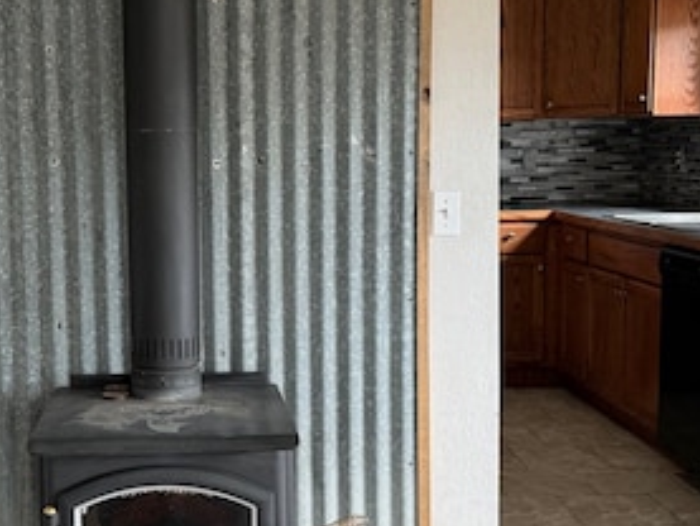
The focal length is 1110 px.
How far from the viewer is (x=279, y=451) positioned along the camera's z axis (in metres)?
2.41

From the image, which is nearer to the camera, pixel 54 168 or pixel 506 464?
pixel 54 168

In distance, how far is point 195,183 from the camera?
105 inches

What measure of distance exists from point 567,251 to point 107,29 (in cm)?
349

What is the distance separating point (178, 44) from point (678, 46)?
11.9 feet

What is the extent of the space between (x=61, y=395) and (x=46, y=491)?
0.46 meters

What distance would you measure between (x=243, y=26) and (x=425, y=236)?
74 centimetres

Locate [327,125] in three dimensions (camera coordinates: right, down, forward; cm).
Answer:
(-6, -36, 296)

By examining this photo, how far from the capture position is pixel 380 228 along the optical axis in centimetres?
300

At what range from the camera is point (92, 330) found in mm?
2911

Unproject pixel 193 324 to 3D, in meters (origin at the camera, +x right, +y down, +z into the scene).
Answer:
(-0.39, 0.15, 2.71)

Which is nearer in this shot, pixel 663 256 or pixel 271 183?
pixel 271 183

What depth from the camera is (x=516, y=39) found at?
6.05m

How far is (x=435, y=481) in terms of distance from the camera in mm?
3090

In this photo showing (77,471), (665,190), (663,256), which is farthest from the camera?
(665,190)

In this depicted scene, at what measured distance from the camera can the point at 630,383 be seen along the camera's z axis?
5.15m

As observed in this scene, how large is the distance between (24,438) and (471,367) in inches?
48.4

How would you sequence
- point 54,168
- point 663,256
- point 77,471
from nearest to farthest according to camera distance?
point 77,471
point 54,168
point 663,256

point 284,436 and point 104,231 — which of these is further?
point 104,231

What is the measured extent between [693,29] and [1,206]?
3877 millimetres

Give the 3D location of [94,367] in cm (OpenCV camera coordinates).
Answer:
(-69, 28, 292)

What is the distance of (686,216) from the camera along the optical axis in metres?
5.53

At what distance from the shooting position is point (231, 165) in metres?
2.93
